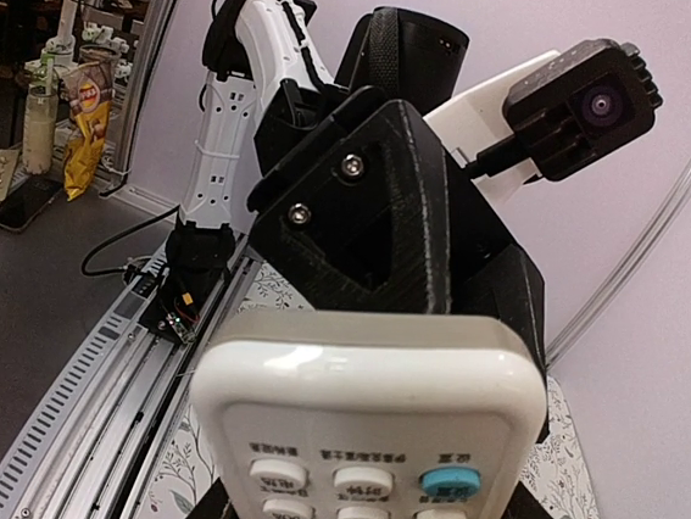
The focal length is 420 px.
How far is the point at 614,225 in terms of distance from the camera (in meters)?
0.72

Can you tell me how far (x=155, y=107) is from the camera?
673mm

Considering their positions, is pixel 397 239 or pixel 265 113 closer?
pixel 397 239

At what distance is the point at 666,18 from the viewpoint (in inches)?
19.55

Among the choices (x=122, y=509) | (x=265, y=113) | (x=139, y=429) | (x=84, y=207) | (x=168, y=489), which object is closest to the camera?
(x=265, y=113)

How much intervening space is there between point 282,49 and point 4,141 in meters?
1.87

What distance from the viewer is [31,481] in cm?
29.7

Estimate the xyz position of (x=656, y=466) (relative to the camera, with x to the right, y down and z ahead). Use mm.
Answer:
(515, 351, 499)

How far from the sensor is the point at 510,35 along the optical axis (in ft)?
1.86

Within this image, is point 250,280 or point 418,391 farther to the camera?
point 250,280

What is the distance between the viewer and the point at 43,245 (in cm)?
54.1

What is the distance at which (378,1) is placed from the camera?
0.56 m

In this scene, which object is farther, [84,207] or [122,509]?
[84,207]

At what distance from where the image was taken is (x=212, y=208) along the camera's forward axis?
50.1cm

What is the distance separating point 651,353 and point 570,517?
335 millimetres

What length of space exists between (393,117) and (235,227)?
1.483 feet

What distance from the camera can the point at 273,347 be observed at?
0.05 meters

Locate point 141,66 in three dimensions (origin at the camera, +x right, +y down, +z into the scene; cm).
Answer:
(-35.9, -33.5, 61.4)

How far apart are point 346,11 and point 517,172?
56.2 cm

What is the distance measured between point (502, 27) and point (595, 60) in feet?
1.89

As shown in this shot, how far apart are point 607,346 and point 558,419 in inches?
7.27

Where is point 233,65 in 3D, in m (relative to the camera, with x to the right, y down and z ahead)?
(-0.128, -0.218, 0.423)

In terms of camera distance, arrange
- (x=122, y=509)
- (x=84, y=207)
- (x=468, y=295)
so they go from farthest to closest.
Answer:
(x=84, y=207) → (x=122, y=509) → (x=468, y=295)
